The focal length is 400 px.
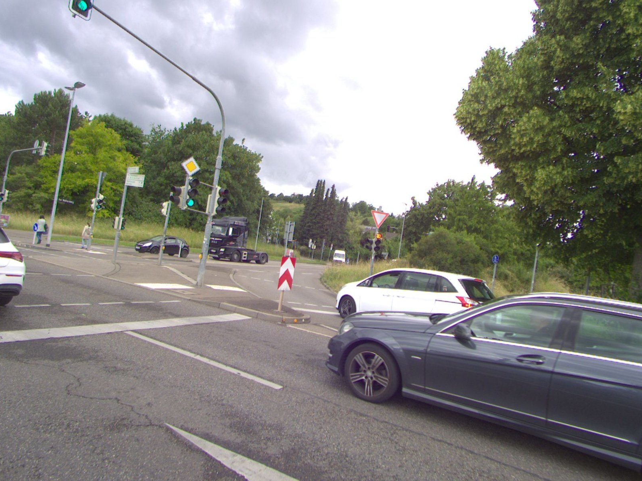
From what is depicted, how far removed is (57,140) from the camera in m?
53.2

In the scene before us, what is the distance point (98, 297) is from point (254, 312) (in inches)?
129

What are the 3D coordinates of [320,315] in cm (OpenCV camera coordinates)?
(-2, 196, 1064)

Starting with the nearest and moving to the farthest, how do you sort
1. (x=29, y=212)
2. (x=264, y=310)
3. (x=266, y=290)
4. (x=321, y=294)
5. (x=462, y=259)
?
(x=264, y=310)
(x=266, y=290)
(x=321, y=294)
(x=462, y=259)
(x=29, y=212)

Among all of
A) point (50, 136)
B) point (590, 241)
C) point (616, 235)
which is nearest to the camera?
point (616, 235)

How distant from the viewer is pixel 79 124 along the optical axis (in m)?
49.4

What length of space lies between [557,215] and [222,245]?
25.9m

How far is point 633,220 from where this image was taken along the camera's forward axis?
996 centimetres

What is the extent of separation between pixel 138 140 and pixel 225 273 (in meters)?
53.7

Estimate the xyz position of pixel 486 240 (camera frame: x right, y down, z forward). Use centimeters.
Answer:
(1331, 5, 3225)

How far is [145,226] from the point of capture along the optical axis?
159ft

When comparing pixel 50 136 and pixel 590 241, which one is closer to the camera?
pixel 590 241

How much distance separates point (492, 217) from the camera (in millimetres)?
33830

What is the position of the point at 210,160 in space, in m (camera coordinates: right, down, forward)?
(-15.52, -10.79, 55.60)

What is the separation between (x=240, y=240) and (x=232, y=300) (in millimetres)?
24361

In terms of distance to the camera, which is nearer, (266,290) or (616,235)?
(616,235)

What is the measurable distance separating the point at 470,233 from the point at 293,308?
89.8 feet

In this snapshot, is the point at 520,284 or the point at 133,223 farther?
the point at 133,223

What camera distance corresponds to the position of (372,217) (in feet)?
58.1

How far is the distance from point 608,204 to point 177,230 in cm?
4734

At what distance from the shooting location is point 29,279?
5565 millimetres

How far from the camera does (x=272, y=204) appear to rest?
72.9m

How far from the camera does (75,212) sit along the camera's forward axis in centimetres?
4757
